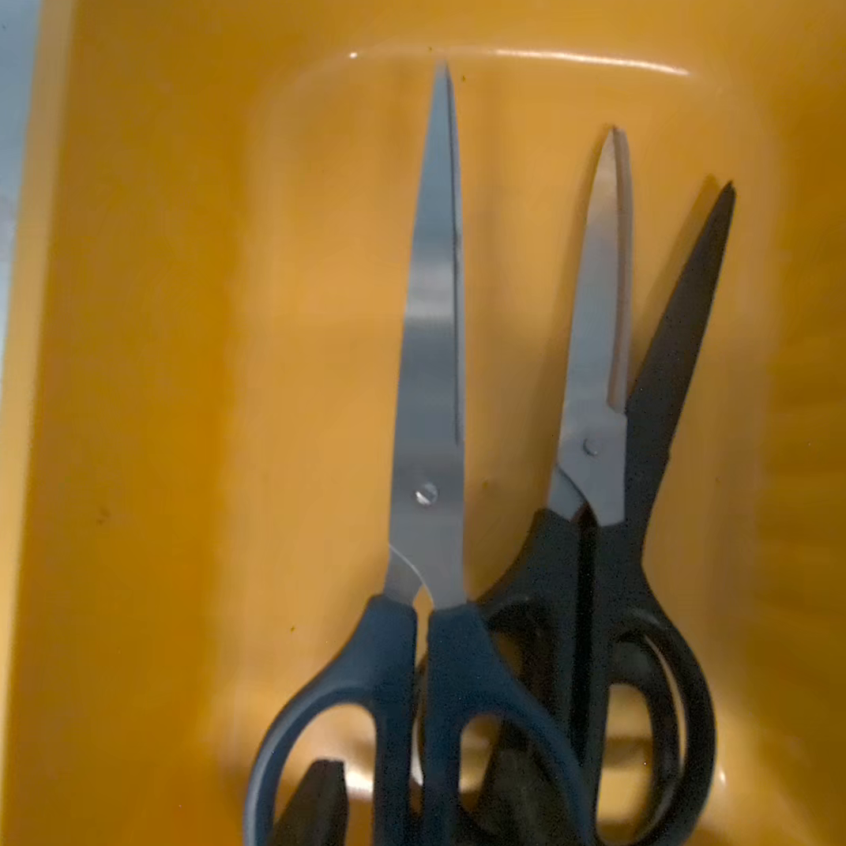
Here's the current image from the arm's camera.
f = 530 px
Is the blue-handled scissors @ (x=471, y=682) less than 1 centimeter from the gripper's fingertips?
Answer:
No
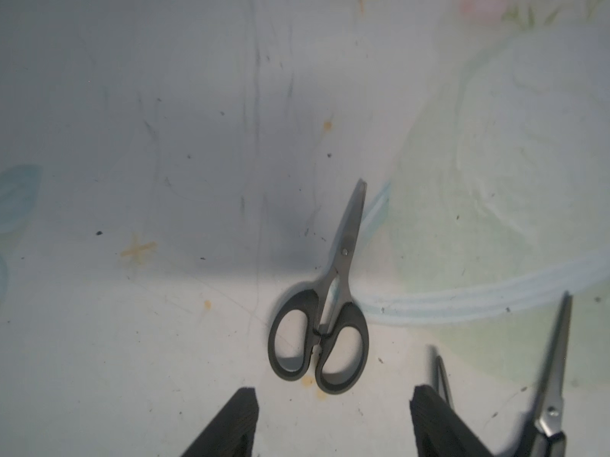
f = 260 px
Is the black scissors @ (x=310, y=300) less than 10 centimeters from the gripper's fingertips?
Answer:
Yes
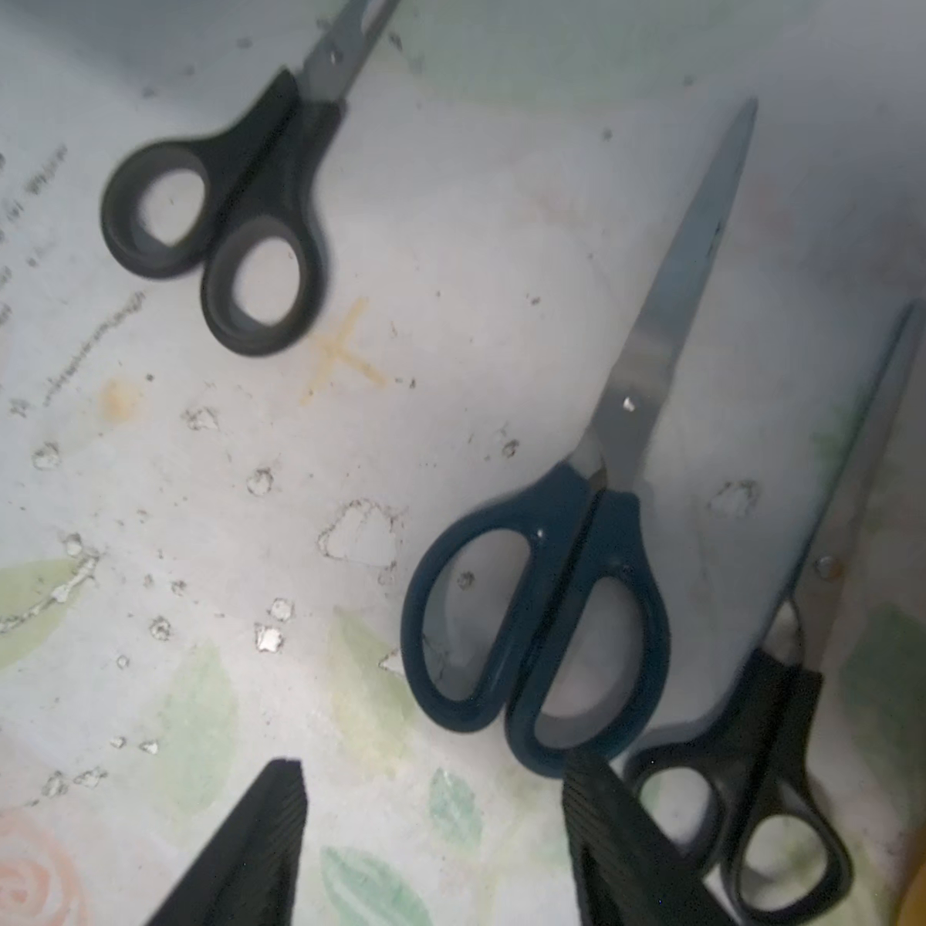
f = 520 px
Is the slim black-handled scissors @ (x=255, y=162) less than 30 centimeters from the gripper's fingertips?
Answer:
Yes
